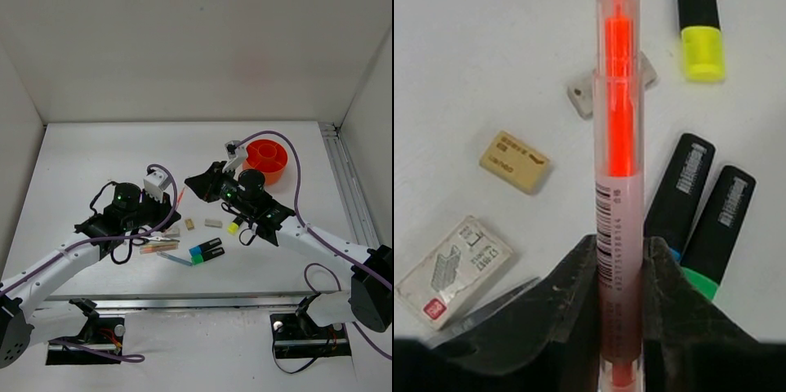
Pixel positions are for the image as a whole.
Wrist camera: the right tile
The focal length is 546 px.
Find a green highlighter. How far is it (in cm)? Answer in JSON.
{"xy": [718, 221], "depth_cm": 32.6}
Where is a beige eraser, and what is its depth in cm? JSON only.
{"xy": [515, 161], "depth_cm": 29.9}
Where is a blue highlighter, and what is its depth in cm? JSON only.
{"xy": [679, 191], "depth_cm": 32.3}
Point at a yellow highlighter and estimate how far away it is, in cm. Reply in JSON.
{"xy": [700, 3], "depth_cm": 35.2}
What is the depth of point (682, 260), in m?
0.32
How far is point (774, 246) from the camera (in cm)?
34.9
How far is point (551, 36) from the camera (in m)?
0.33
